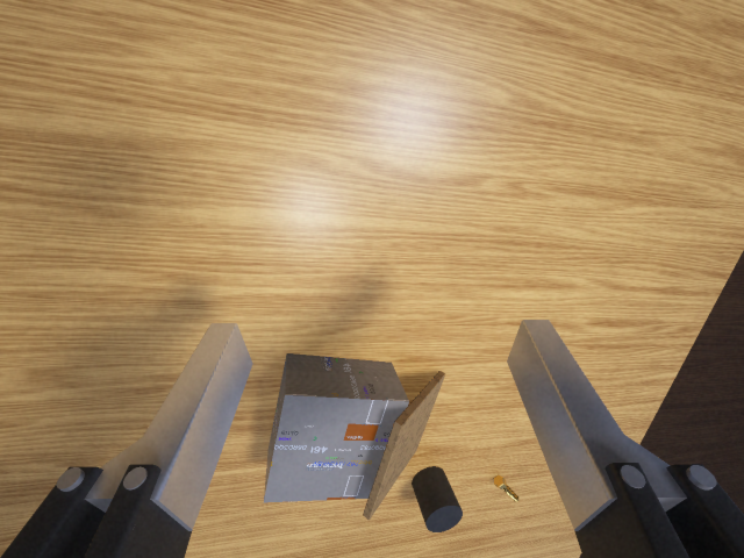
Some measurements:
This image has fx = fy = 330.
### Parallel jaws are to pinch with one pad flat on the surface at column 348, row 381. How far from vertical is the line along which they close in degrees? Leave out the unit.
90

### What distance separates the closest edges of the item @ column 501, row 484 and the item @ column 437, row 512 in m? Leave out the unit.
0.051

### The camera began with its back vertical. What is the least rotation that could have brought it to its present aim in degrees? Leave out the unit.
65

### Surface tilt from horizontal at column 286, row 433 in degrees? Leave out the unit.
0

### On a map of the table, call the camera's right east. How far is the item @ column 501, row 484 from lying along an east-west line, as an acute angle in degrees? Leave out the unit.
53

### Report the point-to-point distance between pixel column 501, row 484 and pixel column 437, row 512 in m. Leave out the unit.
0.083

